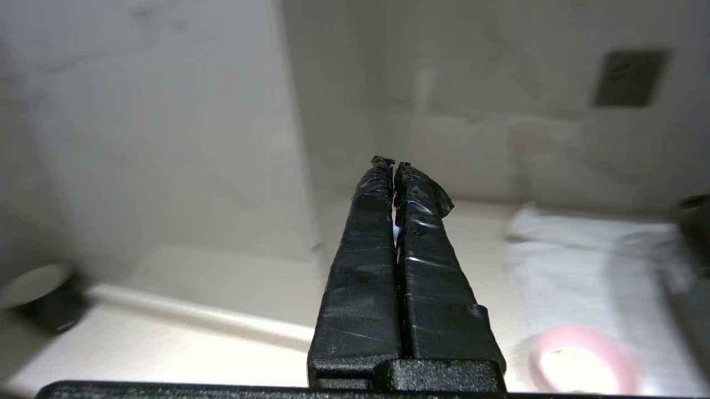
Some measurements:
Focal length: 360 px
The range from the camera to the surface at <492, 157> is 0.76 meters.
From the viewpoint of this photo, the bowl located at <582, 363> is 0.51 meters away.
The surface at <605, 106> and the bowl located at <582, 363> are 0.44 meters apart.
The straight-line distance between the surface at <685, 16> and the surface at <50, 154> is 0.94 meters.
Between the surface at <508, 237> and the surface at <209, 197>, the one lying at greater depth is the surface at <508, 237>.
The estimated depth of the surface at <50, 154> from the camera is 0.48 meters.
